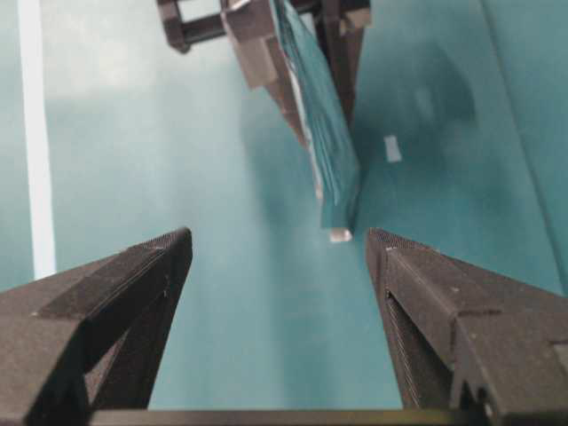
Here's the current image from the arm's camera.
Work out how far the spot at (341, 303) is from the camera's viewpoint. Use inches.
14.9 in
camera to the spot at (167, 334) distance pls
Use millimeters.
139 mm
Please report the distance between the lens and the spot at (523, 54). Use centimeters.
40.2 cm
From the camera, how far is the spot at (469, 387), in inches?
3.3 in
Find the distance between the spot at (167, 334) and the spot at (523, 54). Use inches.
14.1 in
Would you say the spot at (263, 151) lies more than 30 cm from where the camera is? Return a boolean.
True
